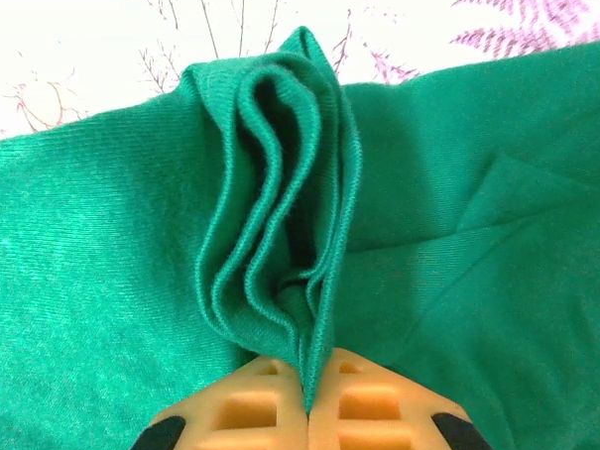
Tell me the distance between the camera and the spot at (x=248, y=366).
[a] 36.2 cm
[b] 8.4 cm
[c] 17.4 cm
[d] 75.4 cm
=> b
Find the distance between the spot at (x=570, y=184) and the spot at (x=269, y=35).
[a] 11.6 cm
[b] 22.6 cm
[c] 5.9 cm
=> a
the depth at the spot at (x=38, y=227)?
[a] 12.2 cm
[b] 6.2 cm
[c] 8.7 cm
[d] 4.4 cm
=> c
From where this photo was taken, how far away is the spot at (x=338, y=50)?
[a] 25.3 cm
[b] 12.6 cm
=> b
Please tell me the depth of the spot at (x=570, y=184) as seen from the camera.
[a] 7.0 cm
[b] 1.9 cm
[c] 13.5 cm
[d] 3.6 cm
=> c
